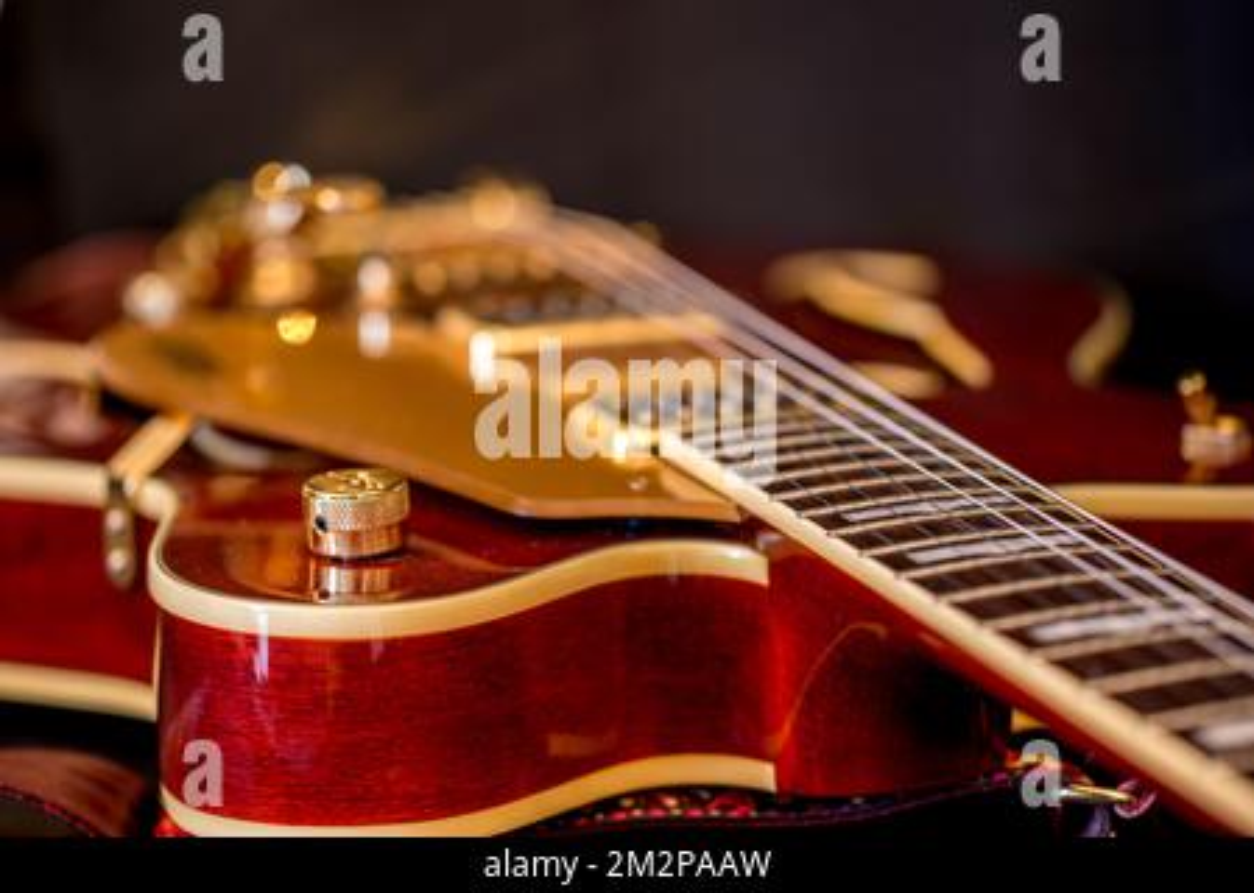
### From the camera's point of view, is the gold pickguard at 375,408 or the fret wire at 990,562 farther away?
gold pickguard

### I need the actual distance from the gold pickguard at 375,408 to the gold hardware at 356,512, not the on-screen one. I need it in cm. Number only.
8

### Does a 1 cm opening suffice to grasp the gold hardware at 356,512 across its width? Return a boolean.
False

